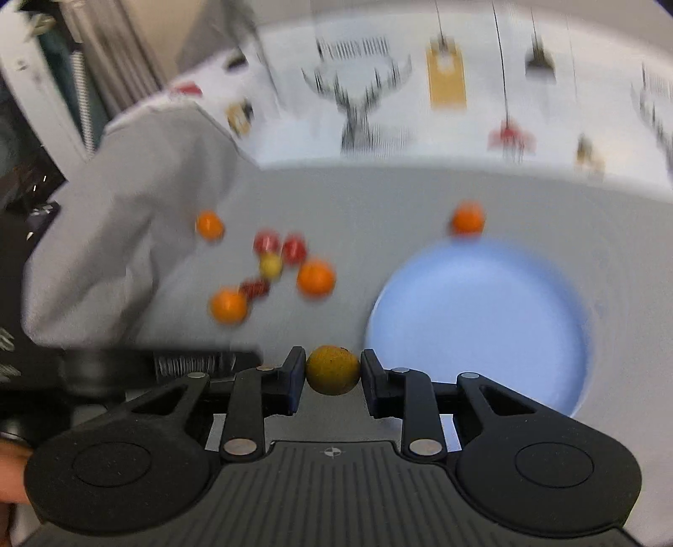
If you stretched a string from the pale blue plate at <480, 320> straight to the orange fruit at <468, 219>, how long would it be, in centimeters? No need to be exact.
The segment joining the pale blue plate at <480, 320> and the orange fruit at <468, 219> has a length of 12 centimetres.
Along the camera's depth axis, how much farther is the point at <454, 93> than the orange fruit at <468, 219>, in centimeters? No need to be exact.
The depth offset of the point at <454, 93> relative to the orange fruit at <468, 219> is 10 centimetres.
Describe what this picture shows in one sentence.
A black gripper holds a small yellow-brown round fruit above a grey surface with a blue plate, several small red and orange fruits, and a white printed band of cloth behind them.
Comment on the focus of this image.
The gripper and the item in its jaws are fairly sharp, while the background is blurry.
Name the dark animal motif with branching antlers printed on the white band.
A deer's head
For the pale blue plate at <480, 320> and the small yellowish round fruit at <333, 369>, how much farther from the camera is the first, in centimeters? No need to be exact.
Depth-wise, the pale blue plate at <480, 320> exceeds the small yellowish round fruit at <333, 369> by 14 centimetres.
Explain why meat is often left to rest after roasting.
Resting lets the juices settle so that less liquid runs out when the meat is sliced.
